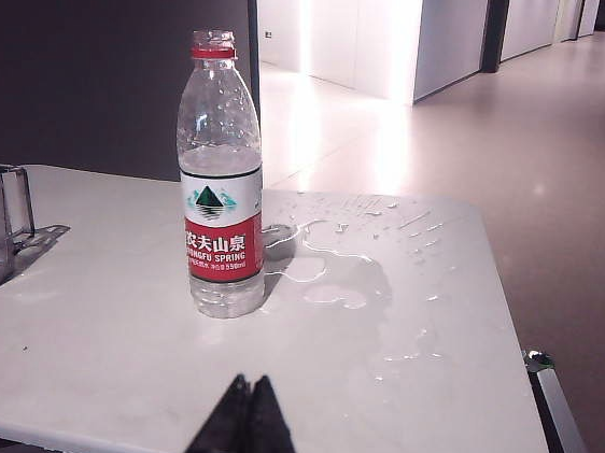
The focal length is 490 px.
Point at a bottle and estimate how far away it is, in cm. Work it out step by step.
Pixel: (222, 180)
Endpoints: (208, 31), (234, 316)
Size in pixels = √((234 - 208)² + (316 - 31)²) = 286 px
True size ≈ 22.7 cm
Depth = focal length × true size / size in pixels = 490 × 22.7 / 286 = 38.9 cm
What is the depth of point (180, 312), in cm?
42.1
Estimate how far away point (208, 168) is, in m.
0.36
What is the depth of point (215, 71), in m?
0.35
